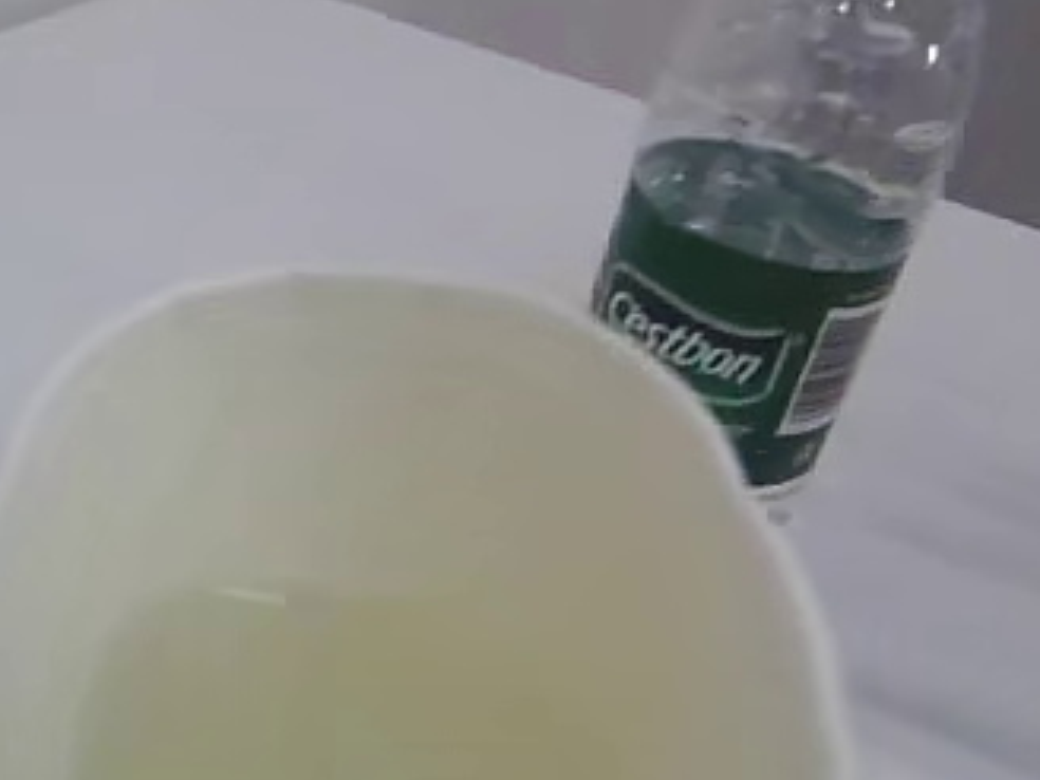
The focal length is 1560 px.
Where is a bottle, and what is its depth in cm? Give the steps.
Location: (813, 99)
Endpoints: (667, 66), (942, 182)
Span in pixels = √((942 - 667)² + (182 - 66)²) = 298 px
Actual span ≈ 5.7 cm
Depth = focal length · actual span / span in pixels = 1560 · 5.7 / 298 = 29.8 cm
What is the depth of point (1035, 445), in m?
0.442
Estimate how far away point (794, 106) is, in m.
0.291
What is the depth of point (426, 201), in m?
0.498
